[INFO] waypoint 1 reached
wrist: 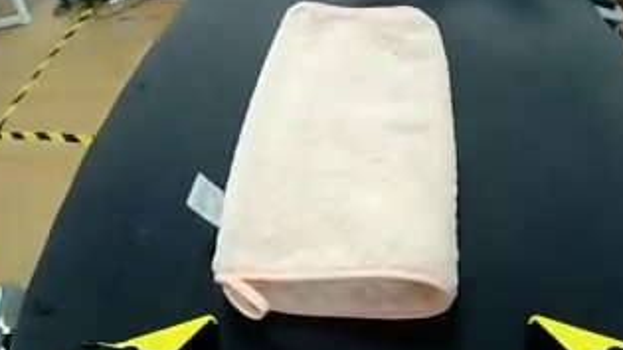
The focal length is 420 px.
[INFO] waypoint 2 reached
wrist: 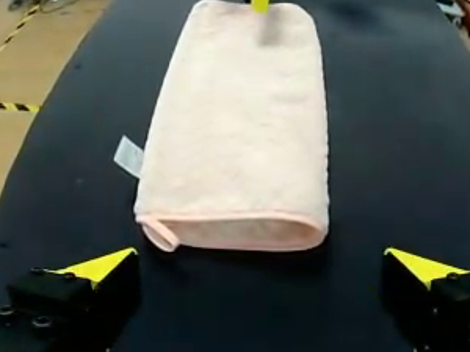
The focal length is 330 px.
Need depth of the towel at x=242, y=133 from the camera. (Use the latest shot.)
That's 31.4cm.
